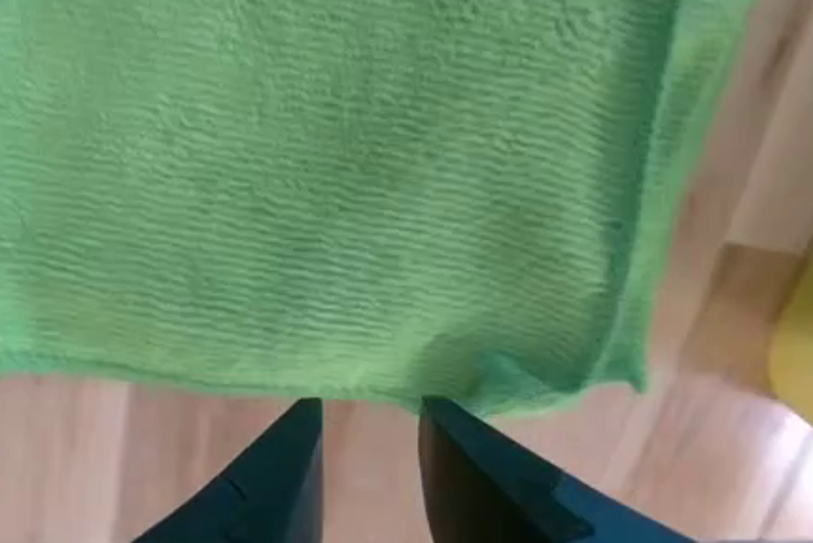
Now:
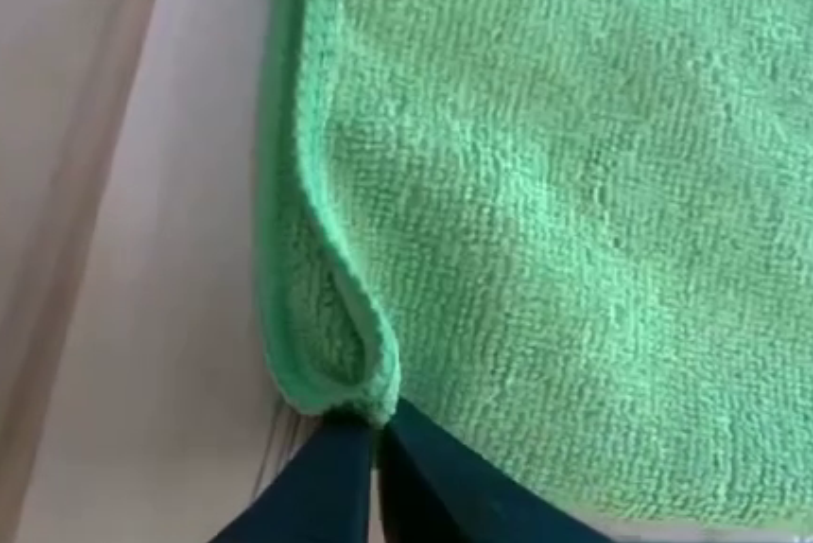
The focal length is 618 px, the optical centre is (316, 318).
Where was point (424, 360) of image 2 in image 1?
out of view
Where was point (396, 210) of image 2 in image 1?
out of view
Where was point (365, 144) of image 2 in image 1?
out of view
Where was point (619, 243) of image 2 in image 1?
out of view
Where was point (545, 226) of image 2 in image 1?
out of view
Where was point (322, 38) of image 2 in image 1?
out of view
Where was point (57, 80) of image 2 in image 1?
out of view
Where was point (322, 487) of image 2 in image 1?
on the gripper
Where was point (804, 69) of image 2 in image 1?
out of view
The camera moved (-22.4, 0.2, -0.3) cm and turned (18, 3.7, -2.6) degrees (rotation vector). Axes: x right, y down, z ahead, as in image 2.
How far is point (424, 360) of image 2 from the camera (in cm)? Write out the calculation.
Same point in image 1: out of view, so can't triangulate
Depth ~ 11.2 cm
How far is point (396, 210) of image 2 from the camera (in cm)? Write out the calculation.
Same point in image 1: out of view, so can't triangulate
Depth ~ 11.2 cm
